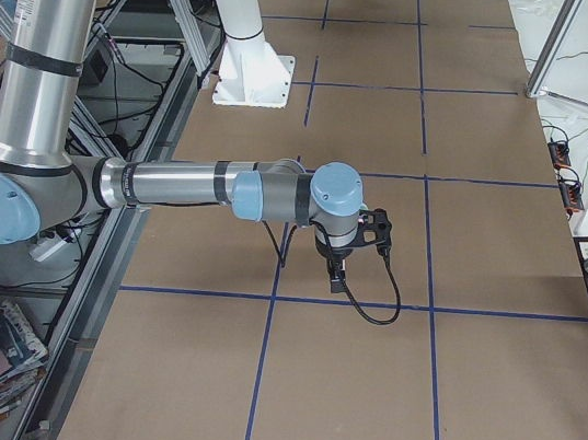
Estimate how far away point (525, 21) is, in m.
1.891
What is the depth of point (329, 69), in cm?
153.5
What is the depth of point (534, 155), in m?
1.293
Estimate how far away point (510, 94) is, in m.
1.454
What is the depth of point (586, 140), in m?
1.466
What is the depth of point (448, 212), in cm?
117.3
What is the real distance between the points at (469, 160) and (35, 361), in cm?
177.6
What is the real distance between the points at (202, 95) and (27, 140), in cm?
91.1
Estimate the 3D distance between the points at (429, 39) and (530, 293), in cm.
107.2
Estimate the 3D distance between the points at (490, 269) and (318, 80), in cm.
89.5
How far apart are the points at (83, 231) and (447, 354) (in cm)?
180.4
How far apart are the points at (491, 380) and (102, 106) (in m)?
2.536
